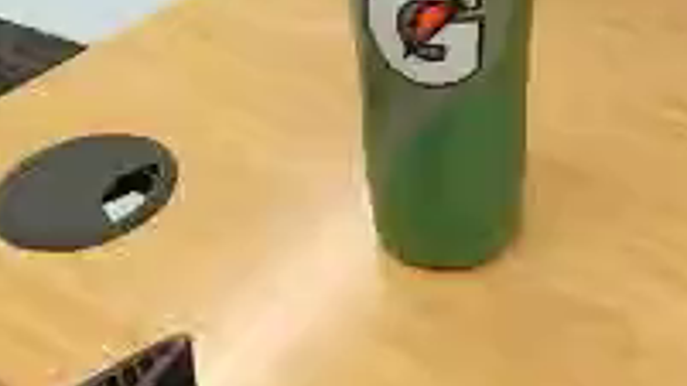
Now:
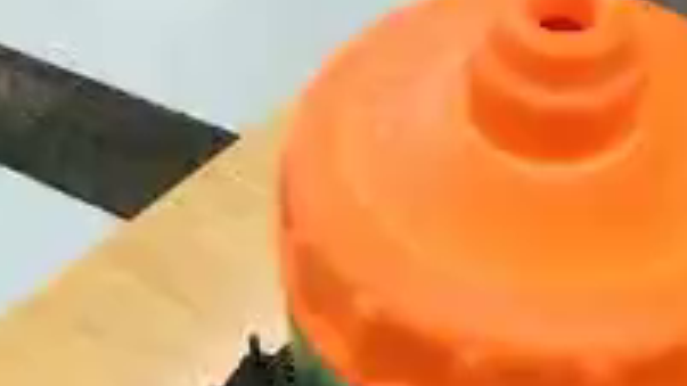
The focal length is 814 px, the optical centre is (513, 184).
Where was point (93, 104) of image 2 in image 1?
hidden
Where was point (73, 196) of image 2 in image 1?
hidden
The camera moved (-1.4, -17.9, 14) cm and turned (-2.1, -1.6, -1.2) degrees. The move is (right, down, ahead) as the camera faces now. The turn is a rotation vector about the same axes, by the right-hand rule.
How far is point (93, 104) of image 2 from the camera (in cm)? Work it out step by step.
Match in image 1: hidden, so can't triangulate
Depth by eye: about 168.6 cm
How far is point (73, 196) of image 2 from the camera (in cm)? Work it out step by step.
Match in image 1: hidden, so can't triangulate
Depth by eye: about 148.7 cm
